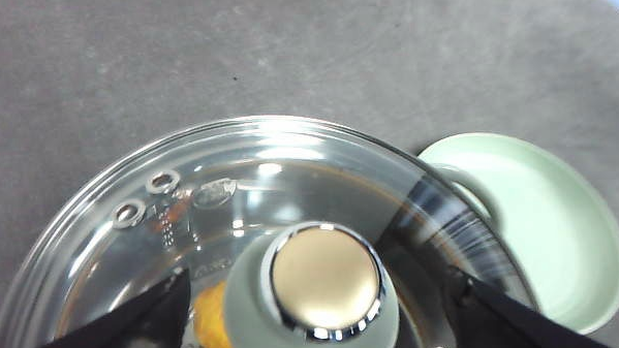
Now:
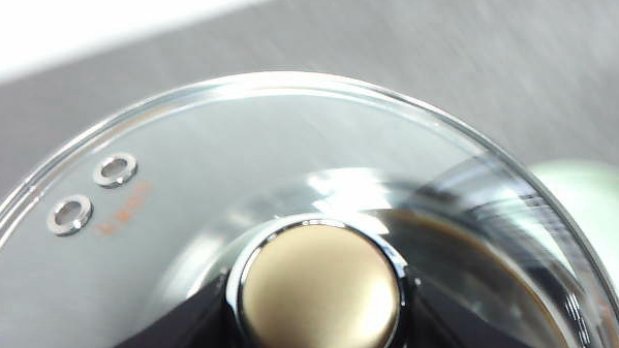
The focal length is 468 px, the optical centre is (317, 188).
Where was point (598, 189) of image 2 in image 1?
[505, 161]
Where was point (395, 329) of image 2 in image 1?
moved
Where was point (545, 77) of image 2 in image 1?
[462, 48]
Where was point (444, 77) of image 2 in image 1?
[368, 37]
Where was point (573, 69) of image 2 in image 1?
[487, 42]
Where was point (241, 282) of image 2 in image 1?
moved
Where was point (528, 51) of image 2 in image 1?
[448, 19]
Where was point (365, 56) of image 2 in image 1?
[287, 3]
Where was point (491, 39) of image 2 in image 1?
[414, 3]
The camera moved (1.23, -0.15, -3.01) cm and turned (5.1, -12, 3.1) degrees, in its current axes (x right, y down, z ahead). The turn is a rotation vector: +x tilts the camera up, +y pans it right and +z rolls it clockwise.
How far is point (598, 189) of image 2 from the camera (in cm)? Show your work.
In image 1: (505, 161)
Lens distortion: small
With the camera's turn undone = (505, 161) rotated by (-5.1, 12, -3.1) degrees = (630, 188)
Shift in x = 630 − 598 = 32 px
Pixels from centre = 630 − 317 = 313 px
Depth = (focal length × move right − pixels from centre × move ahead) / shift = (468 × 1.23 − 313 × (-3.01)) / 32 = (575.64 − (-942.13)) / 32 = 1517.77 / 32 = 47.4 cm
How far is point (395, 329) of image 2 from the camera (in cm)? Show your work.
In image 1: it moved, so can't triangulate
Estimated depth ≈ 10.2 cm
